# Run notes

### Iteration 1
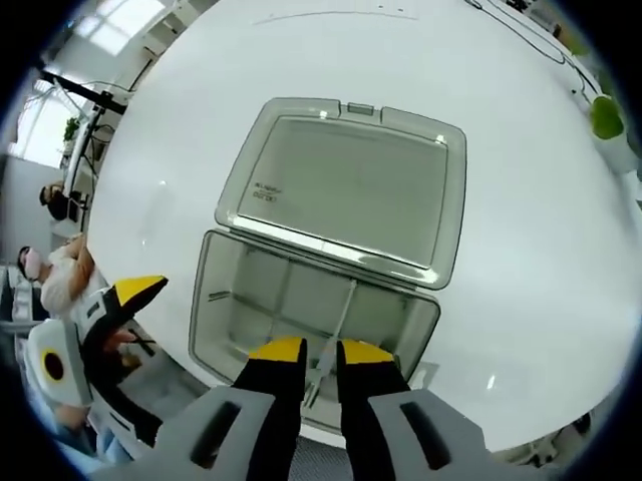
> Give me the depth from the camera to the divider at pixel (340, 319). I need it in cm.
The divider at pixel (340, 319) appears at a camera distance of 15.5 cm.
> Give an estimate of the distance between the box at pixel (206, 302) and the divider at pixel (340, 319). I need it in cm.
Measured point to point, the box at pixel (206, 302) and the divider at pixel (340, 319) are 10.7 cm apart.
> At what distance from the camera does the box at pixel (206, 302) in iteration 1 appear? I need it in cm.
The image puts the box at pixel (206, 302) in iteration 1 at a depth of 14.6 cm.
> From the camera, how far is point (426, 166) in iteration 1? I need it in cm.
The distance from the camera to point (426, 166) in iteration 1 is 12.5 cm.

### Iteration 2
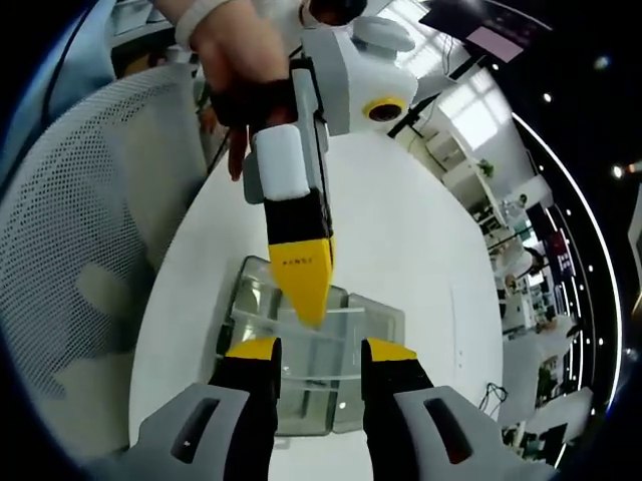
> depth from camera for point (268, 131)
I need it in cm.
Along the camera's viewing axis, point (268, 131) is 8.0 cm out.
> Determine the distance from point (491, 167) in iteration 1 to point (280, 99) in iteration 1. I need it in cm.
The real-world distance between point (491, 167) in iteration 1 and point (280, 99) in iteration 1 is approximately 19.0 cm.
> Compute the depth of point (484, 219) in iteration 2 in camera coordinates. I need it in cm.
The distance from the camera to point (484, 219) in iteration 2 is 277.3 cm.
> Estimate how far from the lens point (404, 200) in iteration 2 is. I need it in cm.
The distance between the lens and point (404, 200) in iteration 2 is 49.4 cm.
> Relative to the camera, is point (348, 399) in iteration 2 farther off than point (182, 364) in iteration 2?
yes
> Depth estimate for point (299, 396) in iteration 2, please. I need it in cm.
The distance between the lens and point (299, 396) in iteration 2 is 18.8 cm.
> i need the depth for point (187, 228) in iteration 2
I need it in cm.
The distance between the lens and point (187, 228) in iteration 2 is 20.0 cm.
